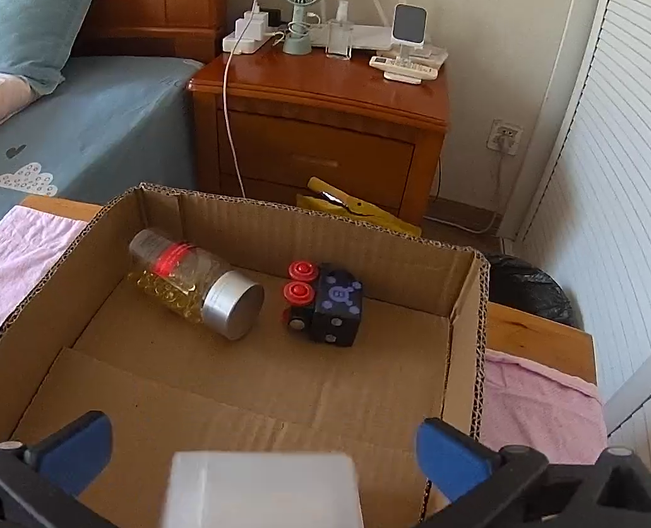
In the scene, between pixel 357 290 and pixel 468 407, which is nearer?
pixel 468 407

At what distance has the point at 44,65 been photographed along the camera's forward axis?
764 mm

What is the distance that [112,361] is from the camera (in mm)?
277

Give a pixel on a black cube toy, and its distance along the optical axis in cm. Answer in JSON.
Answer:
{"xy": [331, 306], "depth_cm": 29.0}

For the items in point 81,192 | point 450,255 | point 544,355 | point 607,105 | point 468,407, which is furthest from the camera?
point 607,105

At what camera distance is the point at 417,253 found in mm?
306

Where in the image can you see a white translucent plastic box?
(262, 499)

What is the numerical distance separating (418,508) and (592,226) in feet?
2.62

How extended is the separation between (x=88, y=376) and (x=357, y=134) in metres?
0.67

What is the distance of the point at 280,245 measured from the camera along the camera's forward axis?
1.072 feet

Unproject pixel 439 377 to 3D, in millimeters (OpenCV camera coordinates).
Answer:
(75, 72, 292)

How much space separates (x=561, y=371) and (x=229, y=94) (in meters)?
0.71

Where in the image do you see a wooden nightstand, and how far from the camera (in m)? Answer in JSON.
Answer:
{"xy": [320, 129], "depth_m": 0.829}

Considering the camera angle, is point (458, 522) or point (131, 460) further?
point (131, 460)

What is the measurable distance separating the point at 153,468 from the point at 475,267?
22.9cm

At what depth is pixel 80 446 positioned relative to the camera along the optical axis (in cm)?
9.7

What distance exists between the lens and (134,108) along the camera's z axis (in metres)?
0.75

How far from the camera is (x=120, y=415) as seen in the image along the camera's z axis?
0.24 metres

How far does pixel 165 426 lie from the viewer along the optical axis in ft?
0.80

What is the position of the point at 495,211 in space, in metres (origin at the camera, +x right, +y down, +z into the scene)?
(0.498, -0.161, 1.313)
